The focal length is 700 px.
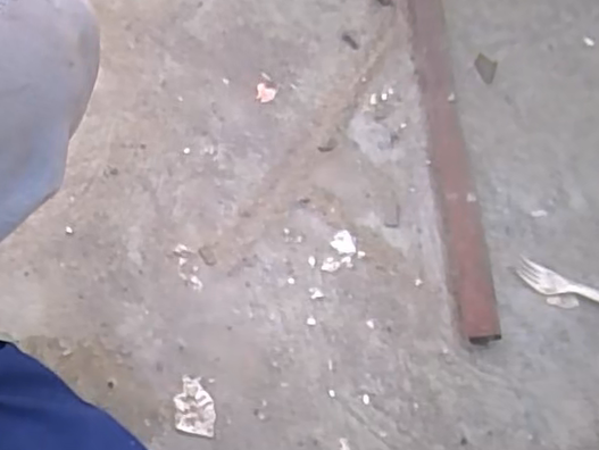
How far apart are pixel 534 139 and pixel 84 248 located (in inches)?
18.38

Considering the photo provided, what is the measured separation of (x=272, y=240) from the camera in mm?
664

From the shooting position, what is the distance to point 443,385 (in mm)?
626

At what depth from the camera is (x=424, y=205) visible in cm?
70.3

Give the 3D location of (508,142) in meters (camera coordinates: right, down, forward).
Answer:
(0.211, -0.084, 0.747)

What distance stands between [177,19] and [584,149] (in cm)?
44.8

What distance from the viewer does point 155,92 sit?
0.720m

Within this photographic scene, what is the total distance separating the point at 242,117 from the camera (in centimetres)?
72.3

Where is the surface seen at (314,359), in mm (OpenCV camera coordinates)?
(12, 118, 620)

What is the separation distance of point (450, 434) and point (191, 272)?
0.263 metres

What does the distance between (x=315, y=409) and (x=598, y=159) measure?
1.298 ft

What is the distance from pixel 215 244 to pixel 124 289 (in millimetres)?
93

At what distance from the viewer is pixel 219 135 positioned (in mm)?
708

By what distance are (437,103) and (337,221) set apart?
17.0cm

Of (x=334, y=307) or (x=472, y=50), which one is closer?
(x=334, y=307)

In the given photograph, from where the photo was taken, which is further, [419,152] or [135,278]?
[419,152]

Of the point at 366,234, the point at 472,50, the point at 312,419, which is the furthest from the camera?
the point at 472,50

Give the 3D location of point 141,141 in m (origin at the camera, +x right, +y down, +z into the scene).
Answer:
(-0.157, -0.083, 0.689)

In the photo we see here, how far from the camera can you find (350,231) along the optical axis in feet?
2.230

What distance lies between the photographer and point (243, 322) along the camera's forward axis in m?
0.626

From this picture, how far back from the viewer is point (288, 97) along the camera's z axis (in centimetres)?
74.1

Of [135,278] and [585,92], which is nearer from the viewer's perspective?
[135,278]

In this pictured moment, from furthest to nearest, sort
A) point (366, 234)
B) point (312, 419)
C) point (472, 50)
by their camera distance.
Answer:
point (472, 50)
point (366, 234)
point (312, 419)
